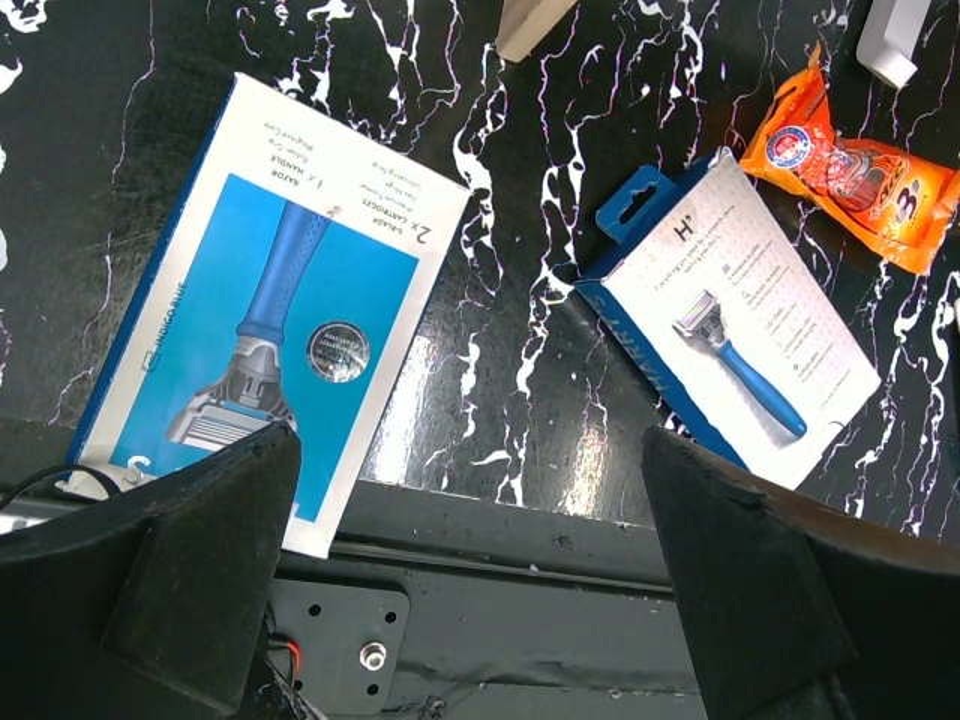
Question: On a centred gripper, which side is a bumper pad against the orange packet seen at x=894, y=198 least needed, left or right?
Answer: left

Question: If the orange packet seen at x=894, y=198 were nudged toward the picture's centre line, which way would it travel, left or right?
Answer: left

